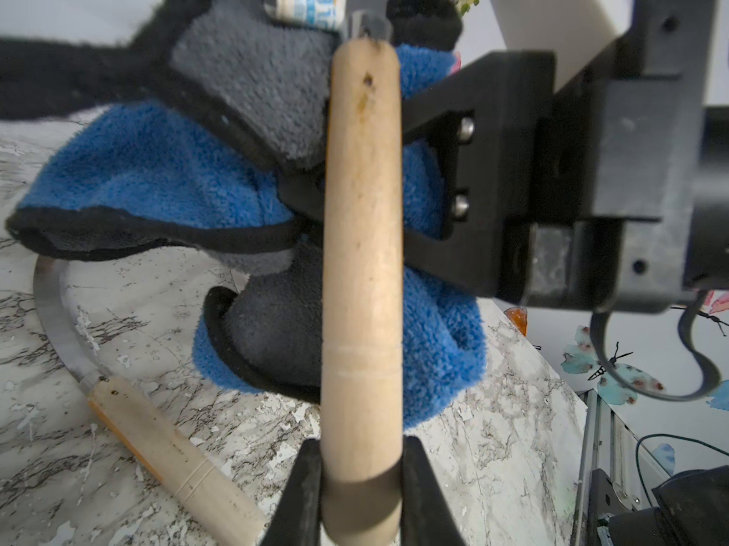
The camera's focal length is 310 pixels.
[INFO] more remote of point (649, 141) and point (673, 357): point (673, 357)
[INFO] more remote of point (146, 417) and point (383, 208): point (146, 417)
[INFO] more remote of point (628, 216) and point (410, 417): point (410, 417)
